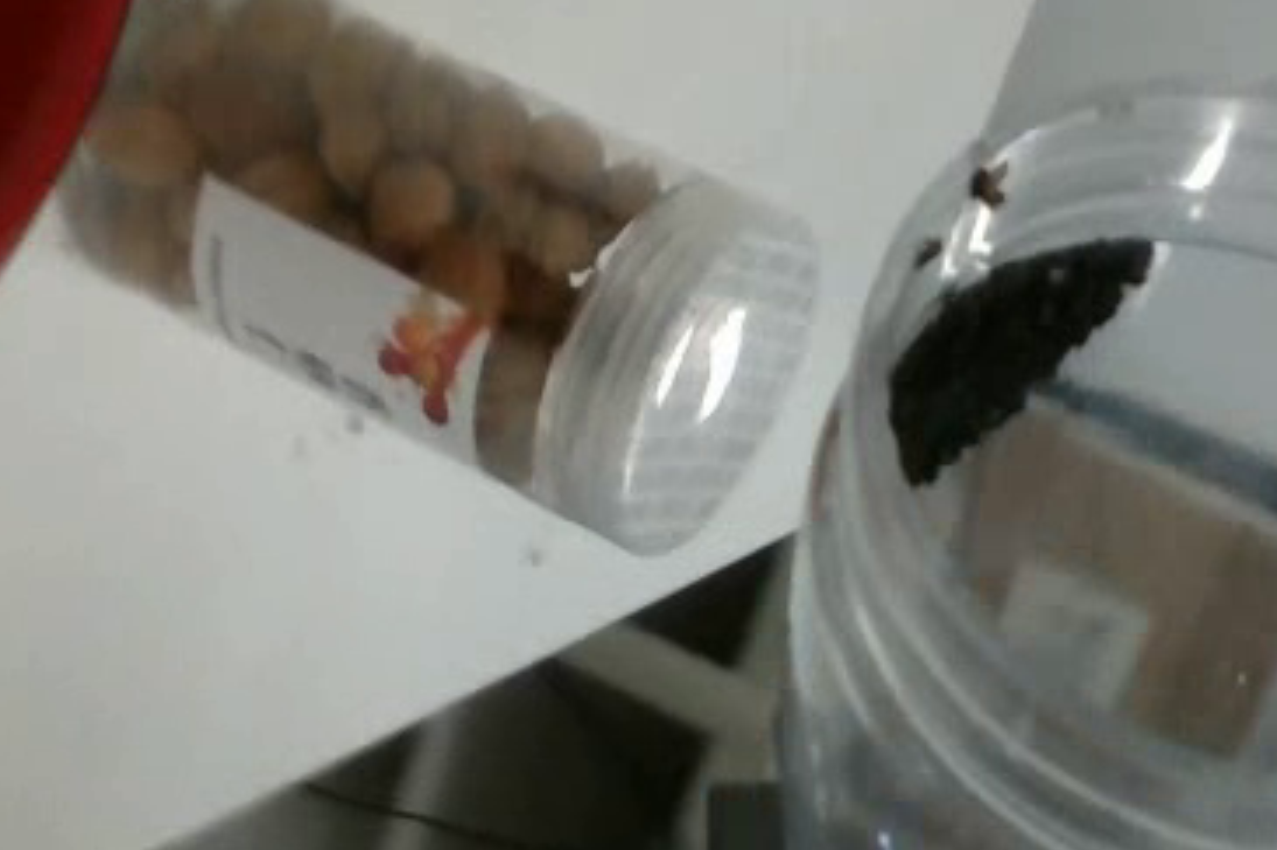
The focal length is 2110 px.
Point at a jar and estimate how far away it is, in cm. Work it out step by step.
Position in the image: (495, 274)
Opposite edges: (361, 408), (512, 89)
Size in the image = sqrt((512 - 361)**2 + (408 - 89)**2) = 353 px
Actual size ~ 6.0 cm
Depth = focal length * actual size / size in the image = 2110 * 6.0 / 353 = 35.9 cm
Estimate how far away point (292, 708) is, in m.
0.537
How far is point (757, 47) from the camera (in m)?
0.606
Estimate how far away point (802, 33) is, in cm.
63.2
